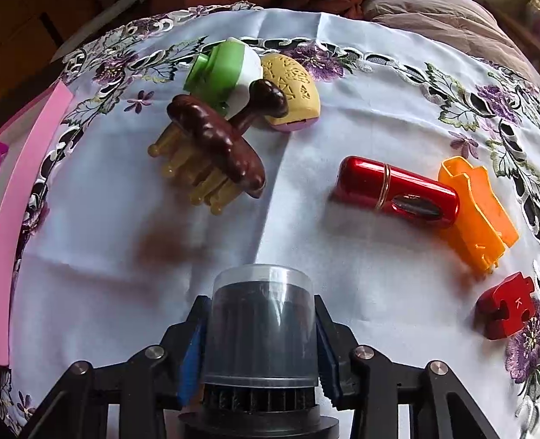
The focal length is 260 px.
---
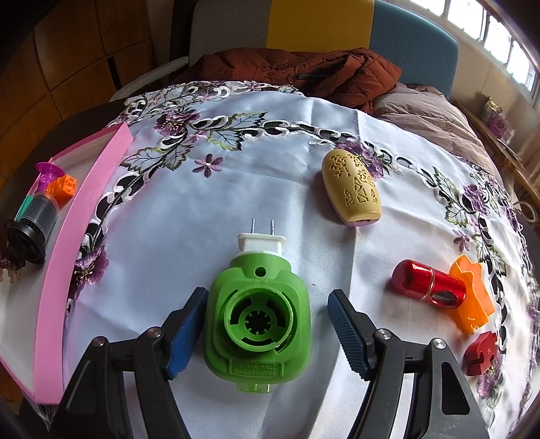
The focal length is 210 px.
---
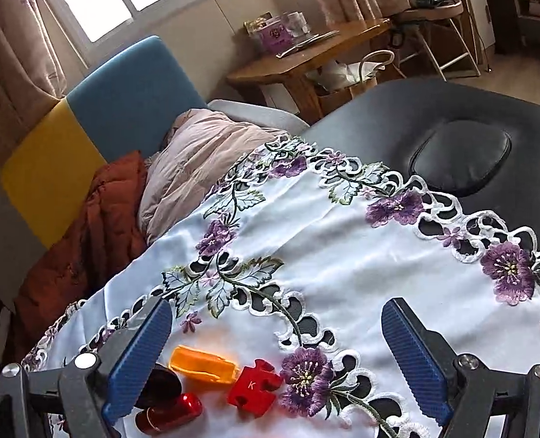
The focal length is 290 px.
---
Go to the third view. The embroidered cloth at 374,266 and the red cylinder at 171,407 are 0.221 meters apart.
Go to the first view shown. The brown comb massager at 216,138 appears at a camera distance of 0.094 meters.
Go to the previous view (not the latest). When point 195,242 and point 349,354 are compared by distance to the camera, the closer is point 349,354.
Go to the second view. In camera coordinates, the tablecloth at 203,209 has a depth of 0.147 meters.
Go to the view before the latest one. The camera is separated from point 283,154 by 0.183 meters.
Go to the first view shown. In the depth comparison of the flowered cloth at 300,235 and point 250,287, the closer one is point 250,287.
